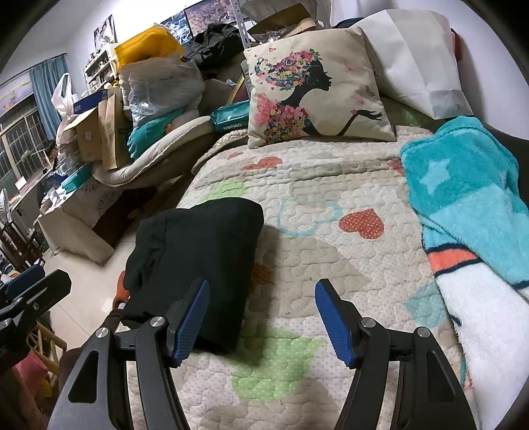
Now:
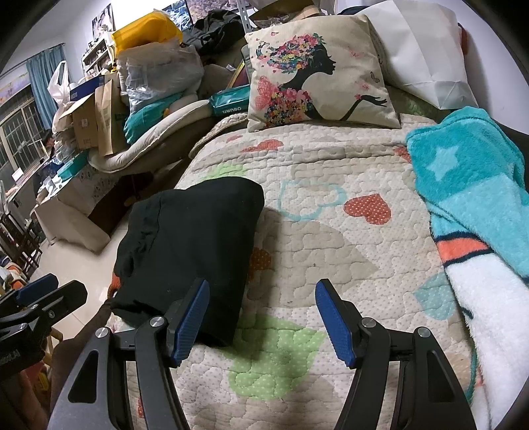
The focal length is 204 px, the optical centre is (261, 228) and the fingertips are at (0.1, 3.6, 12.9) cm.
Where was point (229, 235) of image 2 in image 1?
[231, 252]
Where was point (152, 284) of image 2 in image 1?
[161, 298]
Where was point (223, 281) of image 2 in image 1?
[227, 296]
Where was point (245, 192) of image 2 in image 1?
[246, 212]
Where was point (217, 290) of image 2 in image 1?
[221, 303]
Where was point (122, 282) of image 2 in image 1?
[131, 295]
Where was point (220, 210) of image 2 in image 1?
[223, 229]
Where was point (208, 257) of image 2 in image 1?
[213, 273]
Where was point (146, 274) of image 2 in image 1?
[155, 288]
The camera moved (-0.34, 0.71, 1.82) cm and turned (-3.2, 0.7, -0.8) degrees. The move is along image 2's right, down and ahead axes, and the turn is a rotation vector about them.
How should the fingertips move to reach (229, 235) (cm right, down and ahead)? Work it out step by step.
Same point in image 1: (231, 252)
Lens distortion: small
With the camera's turn undone = (231, 252) rotated by (3.2, -0.7, 0.8) degrees = (228, 240)
Parallax in y = 240 - 235 = 5 px, too small to triangulate
Depth ≈ 18.7 cm
Right of the camera = (x - centre x) × depth / focal length = (229 - 261) × 18.7 / 204 = -2.9 cm
Down from the camera = (y - centre y) × depth / focal length = (235 - 228) × 18.7 / 204 = 0.6 cm
From the fingertips = (right, down, depth) - fingertips = (-2.9, 0.6, 18.7) - (0.1, 3.6, 12.9) = (-3.0, -3.0, 5.8) cm
Would the fingertips close on that exact spot? no
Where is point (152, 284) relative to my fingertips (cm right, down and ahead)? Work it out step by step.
Same point in image 1: (161, 298)
Lens distortion: too large to triangulate
Depth ≈ 17.4 cm
Right of the camera ≈ -10.7 cm
Down from the camera ≈ 5.6 cm
From the fingertips = (right, down, depth) - fingertips = (-10.7, 5.6, 17.4) - (0.1, 3.6, 12.9) = (-10.8, 2.0, 4.5) cm
Would the fingertips close on that exact spot? no
